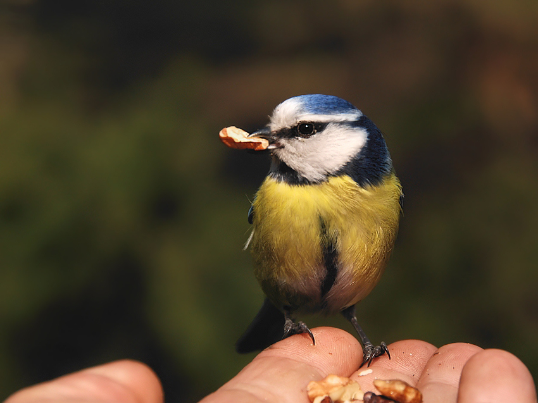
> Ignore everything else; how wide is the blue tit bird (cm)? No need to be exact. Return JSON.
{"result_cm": 4}
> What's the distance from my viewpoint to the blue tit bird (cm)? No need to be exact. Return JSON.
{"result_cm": 17}
